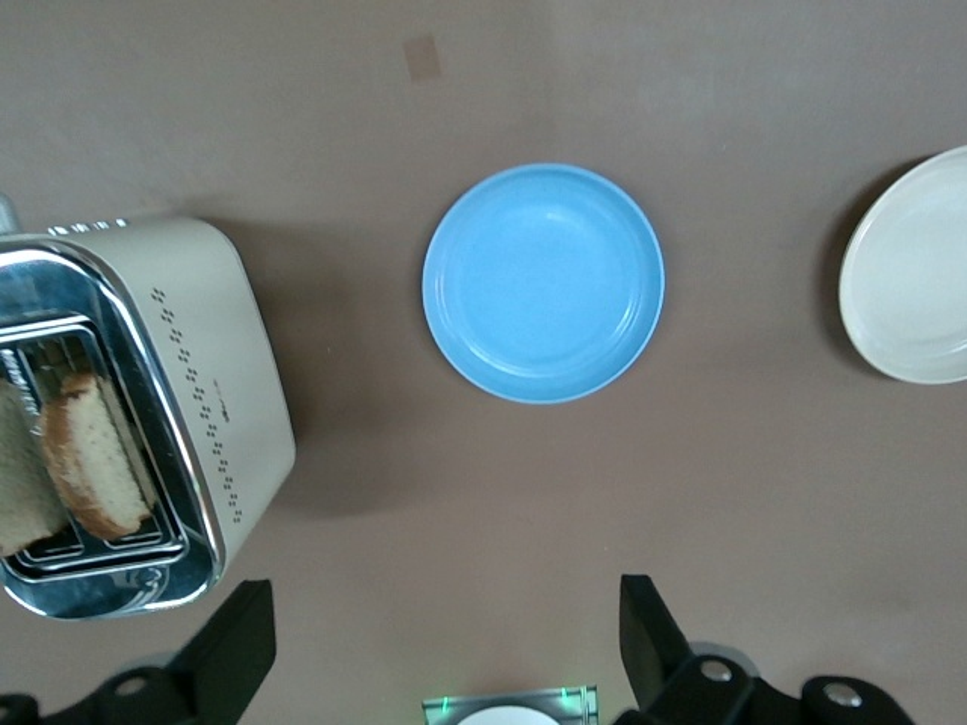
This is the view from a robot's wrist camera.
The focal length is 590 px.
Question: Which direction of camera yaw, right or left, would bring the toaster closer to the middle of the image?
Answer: left

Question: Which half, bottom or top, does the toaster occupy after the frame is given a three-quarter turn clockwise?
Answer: bottom

